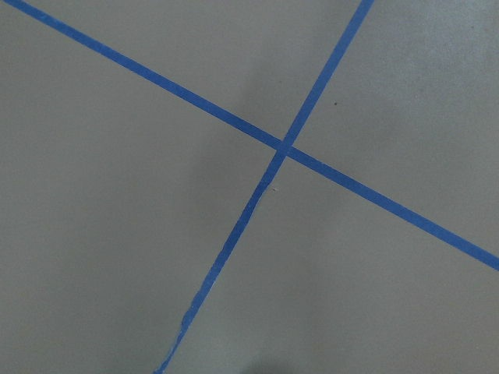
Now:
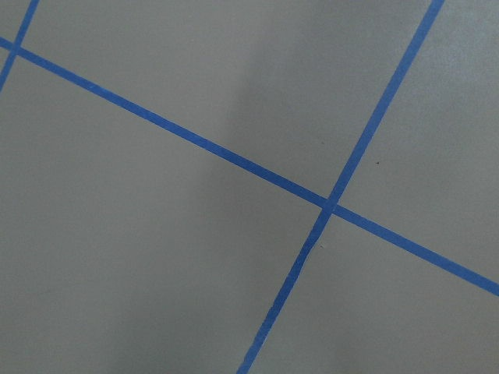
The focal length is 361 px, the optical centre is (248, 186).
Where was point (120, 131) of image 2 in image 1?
[72, 65]
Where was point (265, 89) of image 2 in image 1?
[223, 25]
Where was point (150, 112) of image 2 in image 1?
[104, 46]
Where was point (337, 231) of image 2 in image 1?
[290, 173]
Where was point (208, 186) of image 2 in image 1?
[161, 125]
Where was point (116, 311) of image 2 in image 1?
[63, 252]
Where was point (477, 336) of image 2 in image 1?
[425, 284]
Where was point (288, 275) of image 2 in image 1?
[239, 218]
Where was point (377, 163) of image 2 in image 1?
[334, 105]
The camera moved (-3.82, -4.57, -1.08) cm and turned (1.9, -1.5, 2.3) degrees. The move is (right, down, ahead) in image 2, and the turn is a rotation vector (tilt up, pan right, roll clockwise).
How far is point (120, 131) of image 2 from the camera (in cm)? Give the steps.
Match in image 1: (72, 65)
Lens distortion: small
Without the rotation = (72, 65) rotated by (-1.9, 1.5, -2.3) degrees = (81, 86)
Shift in y = 86 - 131 = -45 px
Pixels from centre = 86 - 186 = -100 px
Depth = (focal length × move down - pixels from centre × move ahead) / shift = (361 × (-4.57) - (-100) × (-1.08)) / (-45) = (-1649.77 - 108) / (-45) = -1757.77 / (-45) = 39.1 cm
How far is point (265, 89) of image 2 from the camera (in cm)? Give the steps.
Match in image 1: (223, 25)
Lens distortion: small
Without the rotation = (223, 25) rotated by (-1.9, 1.5, -2.3) degrees = (227, 40)
Shift in y = 40 - 89 = -49 px
Pixels from centre = 40 - 186 = -146 px
Depth = (focal length × move down - pixels from centre × move ahead) / shift = (361 × (-4.57) - (-146) × (-1.08)) / (-49) = (-1649.77 - 157.68) / (-49) = -1807.45 / (-49) = 36.9 cm
